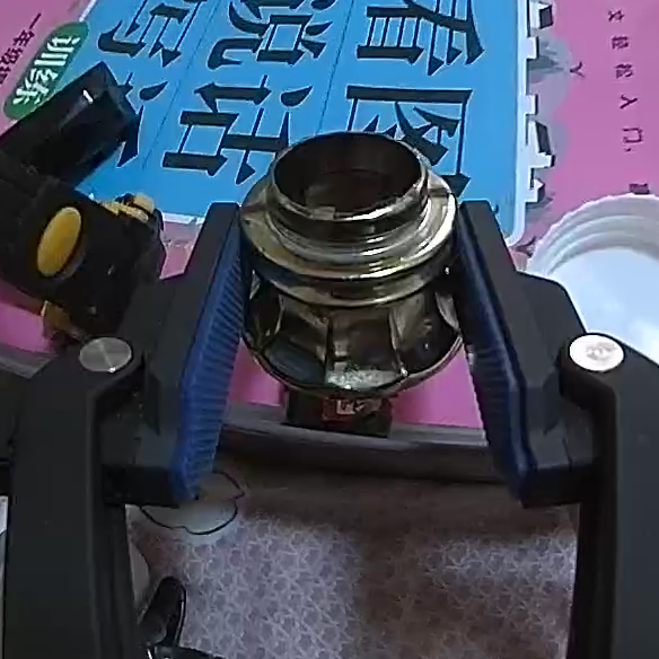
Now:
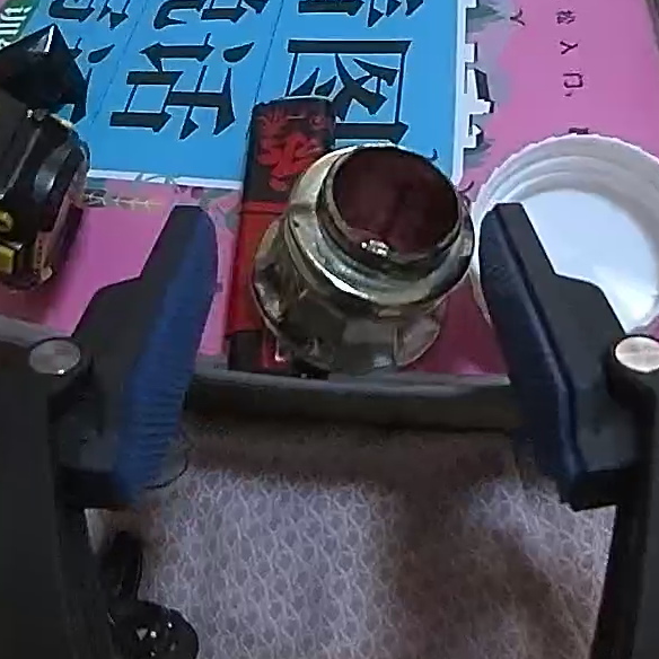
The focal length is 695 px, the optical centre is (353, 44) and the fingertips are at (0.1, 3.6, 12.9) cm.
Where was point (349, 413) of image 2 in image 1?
[397, 466]
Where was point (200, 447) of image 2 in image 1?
[249, 496]
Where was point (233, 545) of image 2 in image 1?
[281, 593]
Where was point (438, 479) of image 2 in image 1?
[490, 531]
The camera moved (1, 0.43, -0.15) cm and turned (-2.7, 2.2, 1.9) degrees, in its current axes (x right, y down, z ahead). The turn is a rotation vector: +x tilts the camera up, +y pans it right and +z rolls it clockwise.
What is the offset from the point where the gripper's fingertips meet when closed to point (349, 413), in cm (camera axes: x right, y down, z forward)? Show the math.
In image 1: (397, 466)
Lens distortion: too large to triangulate
Estimated depth ~ 12.1 cm
Right of the camera ~ -0.1 cm
Down from the camera ~ 7.2 cm
From the fingertips = (right, down, depth) - fingertips = (-0.1, 7.2, 12.1) - (0.1, 3.6, 12.9) = (-0.2, 3.6, -0.8) cm
Between the fingers? no
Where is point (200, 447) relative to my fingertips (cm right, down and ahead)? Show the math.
In image 1: (249, 496)
Lens distortion: too large to triangulate
Estimated depth ~ 13.8 cm
Right of the camera ~ -3.5 cm
Down from the camera ~ 9.3 cm
From the fingertips = (right, down, depth) - fingertips = (-3.5, 9.3, 13.8) - (0.1, 3.6, 12.9) = (-3.6, 5.7, 0.9) cm
Between the fingers? no
